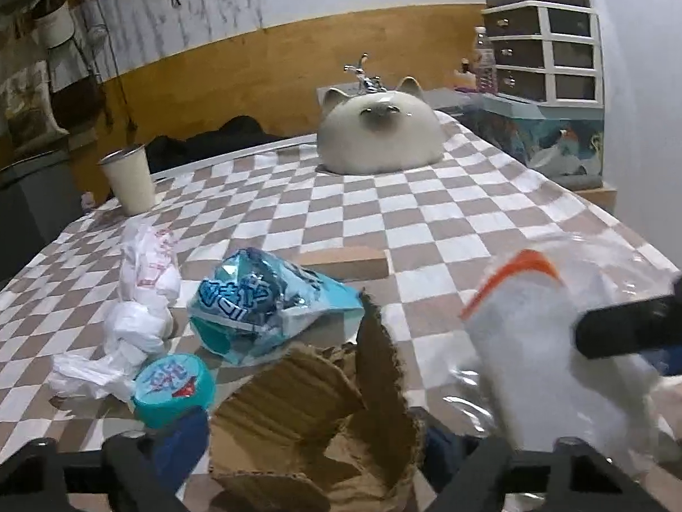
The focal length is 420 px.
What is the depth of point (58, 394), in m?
0.25
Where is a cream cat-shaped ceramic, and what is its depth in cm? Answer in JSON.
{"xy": [378, 131], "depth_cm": 49.3}
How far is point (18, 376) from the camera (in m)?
0.29
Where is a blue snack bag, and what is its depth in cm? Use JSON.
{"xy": [263, 300], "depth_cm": 23.0}
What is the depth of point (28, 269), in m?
0.53
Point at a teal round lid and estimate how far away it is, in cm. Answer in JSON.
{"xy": [173, 390], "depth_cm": 21.7}
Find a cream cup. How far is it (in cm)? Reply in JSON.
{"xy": [128, 176], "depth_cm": 59.1}
